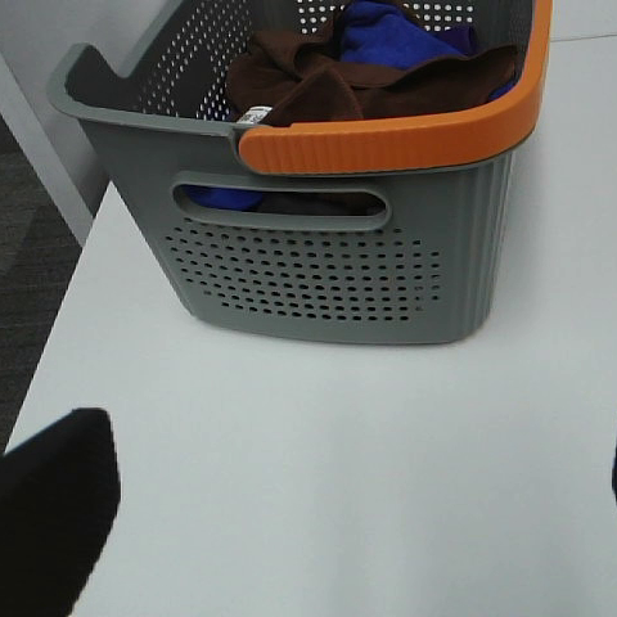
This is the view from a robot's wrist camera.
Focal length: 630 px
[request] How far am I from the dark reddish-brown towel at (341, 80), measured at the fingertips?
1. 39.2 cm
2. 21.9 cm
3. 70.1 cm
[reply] 1.
